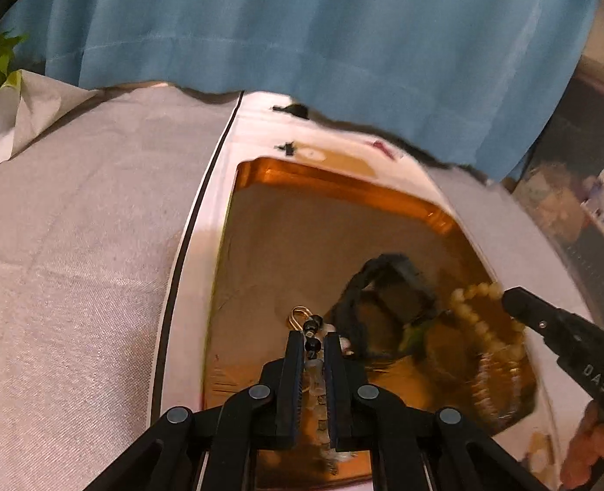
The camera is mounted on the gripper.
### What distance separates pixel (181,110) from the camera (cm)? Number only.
34.0

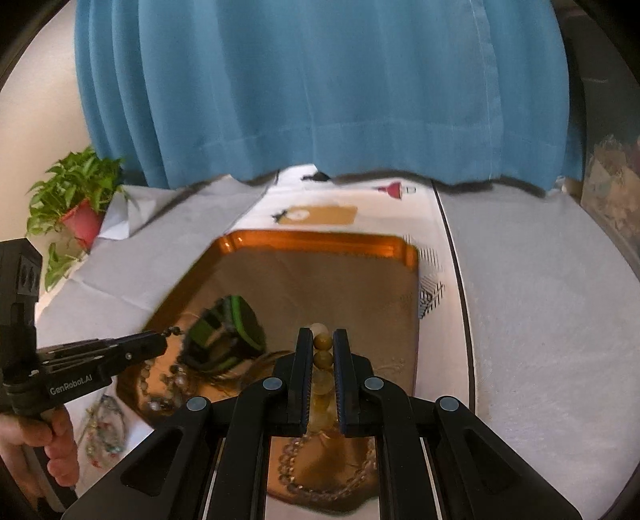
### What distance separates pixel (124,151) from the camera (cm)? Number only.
48.6

